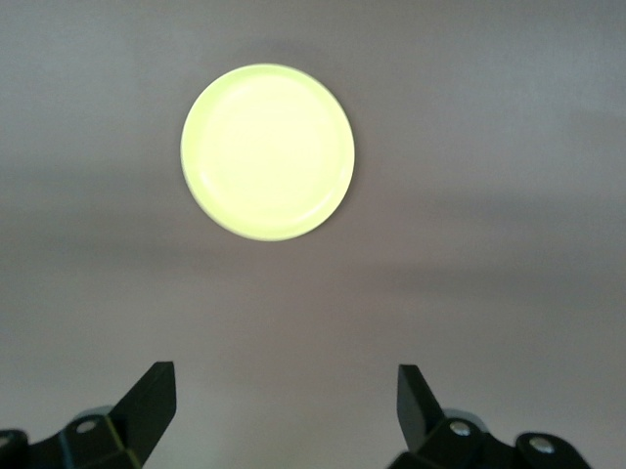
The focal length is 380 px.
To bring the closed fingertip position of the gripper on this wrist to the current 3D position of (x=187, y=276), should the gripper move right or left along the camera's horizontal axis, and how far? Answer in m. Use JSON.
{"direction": "left", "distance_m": 0.145}

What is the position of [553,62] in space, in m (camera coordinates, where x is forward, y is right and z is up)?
(0.385, 0.244, 0.179)

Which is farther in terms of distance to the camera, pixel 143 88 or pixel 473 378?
pixel 473 378

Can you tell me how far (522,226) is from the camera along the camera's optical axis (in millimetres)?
434

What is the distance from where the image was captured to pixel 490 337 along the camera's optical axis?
18.70 inches

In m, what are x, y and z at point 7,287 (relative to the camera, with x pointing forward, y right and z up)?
(0.465, -0.382, -0.064)

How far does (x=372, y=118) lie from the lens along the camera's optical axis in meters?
0.404

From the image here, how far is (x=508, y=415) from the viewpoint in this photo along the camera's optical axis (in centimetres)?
50.7

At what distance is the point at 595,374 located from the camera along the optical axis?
48.7 cm

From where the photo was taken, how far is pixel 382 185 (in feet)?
1.390

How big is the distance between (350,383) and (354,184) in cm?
26.3

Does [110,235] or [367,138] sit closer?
[367,138]

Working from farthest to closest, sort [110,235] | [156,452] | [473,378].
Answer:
[156,452]
[473,378]
[110,235]

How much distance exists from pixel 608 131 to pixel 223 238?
44.1 cm

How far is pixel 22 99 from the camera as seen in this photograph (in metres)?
0.403

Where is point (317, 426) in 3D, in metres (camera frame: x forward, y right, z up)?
(0.517, 0.003, -0.262)

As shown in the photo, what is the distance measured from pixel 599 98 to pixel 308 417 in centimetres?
51.2

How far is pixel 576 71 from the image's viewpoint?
1.270 feet

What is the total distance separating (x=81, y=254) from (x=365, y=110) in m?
0.372

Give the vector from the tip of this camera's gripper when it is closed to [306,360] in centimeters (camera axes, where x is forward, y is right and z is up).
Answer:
(32.4, -0.1, -10.1)

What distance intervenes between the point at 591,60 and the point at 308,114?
11.59 inches

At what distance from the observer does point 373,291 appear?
46.0 cm

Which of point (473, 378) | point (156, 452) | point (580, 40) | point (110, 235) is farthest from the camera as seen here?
point (156, 452)

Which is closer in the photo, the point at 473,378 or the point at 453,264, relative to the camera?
the point at 453,264

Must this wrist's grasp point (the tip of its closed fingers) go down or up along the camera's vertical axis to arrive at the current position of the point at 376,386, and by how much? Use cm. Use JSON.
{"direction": "down", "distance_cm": 13.9}

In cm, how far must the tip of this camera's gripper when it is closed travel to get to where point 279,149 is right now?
29.2

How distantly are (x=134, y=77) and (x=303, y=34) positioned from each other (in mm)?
183
